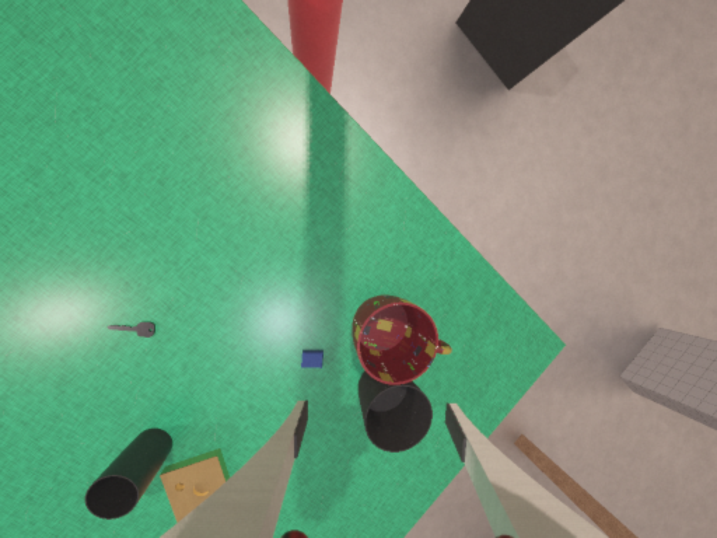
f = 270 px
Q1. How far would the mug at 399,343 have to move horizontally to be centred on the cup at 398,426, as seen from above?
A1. 95 mm

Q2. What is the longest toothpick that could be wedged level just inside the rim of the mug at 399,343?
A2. 91 mm

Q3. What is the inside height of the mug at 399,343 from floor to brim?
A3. 79 mm

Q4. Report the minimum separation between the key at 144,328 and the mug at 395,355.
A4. 247 mm

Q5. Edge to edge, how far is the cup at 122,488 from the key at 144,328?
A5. 121 mm

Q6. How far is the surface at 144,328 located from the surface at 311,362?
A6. 210 mm

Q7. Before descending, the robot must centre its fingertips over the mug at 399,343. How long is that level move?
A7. 89 mm

